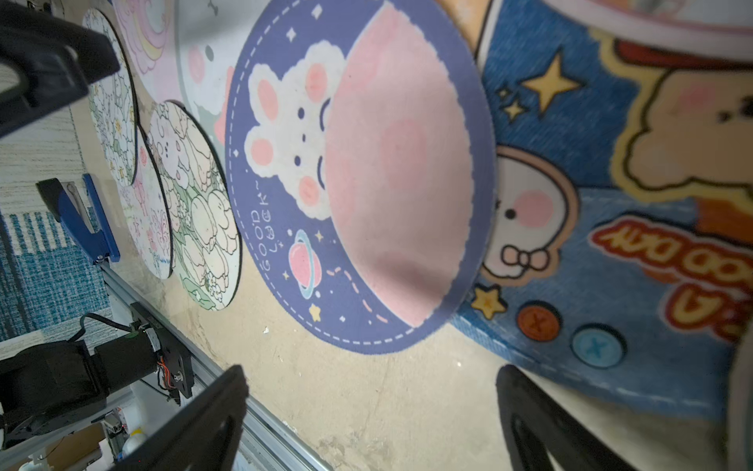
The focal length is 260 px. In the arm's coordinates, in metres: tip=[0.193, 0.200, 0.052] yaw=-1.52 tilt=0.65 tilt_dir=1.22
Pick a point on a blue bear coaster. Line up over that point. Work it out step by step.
Blue bear coaster: pixel (611, 204)
Spot straight below the gripper: (420, 331)
Error right in the picture ≈ 0.059 m
Error up in the picture ≈ 0.062 m
Picture right, in the arm's axes = (cos(yaw), sin(yaw)) = (cos(-1.52), sin(-1.52)) = (0.051, -0.999)
Picture up, in the arm's axes = (-sin(yaw), cos(yaw)) = (0.999, 0.051)
Move = error right × picture right + error up × picture up = 0.059 × (0.051, -0.999) + 0.062 × (0.999, 0.051) = (0.065, -0.056) m
Goal = tip + move = (0.193, 0.200) + (0.065, -0.056) = (0.258, 0.144) m
Length of the move = √(0.065² + (-0.056)²) = 0.086 m
Lined up already (within 0.02 m)? 0.086 ≥ 0.02, so no
